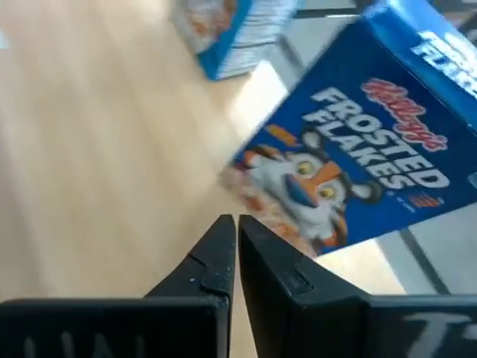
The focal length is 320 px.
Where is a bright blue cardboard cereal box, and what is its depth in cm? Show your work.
Location: (394, 140)
Edges: (305, 75), (450, 210)
Size in the image = sqrt((450 - 305)^2 + (210 - 75)^2) = 198 px
Physical size ≈ 7.1 cm
Depth = focal length * physical size / size in the image = 320 * 7.1 / 198 = 11.5 cm
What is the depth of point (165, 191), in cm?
18.7
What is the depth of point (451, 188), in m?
0.108
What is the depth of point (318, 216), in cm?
16.0
